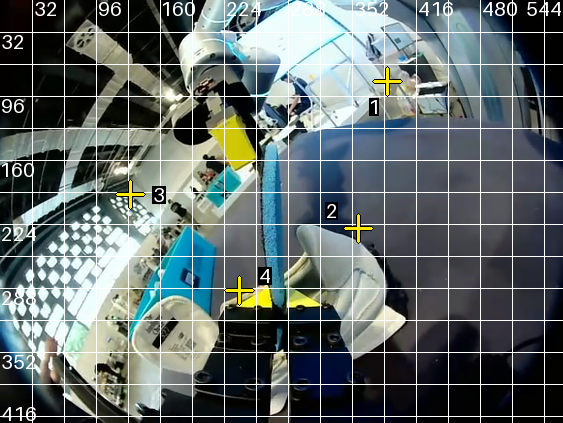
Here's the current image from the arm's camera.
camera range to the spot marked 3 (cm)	623.0
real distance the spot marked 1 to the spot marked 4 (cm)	320.1
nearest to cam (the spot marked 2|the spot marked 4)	spot marked 2
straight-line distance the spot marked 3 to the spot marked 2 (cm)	909.9
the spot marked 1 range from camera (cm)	192.7
